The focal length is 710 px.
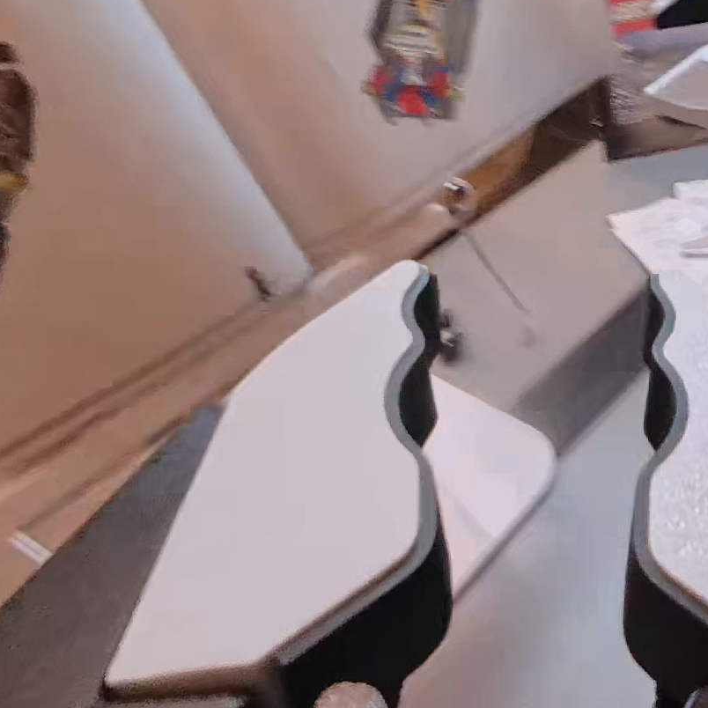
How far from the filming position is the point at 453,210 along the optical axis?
0.25 m

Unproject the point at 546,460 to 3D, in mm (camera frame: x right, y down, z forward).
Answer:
(97, 52, 341)

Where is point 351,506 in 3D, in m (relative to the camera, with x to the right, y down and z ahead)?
(0.001, 0.016, 0.081)

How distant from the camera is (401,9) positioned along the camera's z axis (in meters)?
0.22

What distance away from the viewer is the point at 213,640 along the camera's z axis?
0.231ft

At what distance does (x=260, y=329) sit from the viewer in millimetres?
221

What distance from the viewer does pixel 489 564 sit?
31.7cm

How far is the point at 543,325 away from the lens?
16.36 inches

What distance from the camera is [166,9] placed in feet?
0.66

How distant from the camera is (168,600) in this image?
7.5 cm

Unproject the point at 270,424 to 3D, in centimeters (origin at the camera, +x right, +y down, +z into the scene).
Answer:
(-0.9, 0.8, 9.5)

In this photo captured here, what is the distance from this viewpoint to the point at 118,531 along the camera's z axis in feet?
0.28
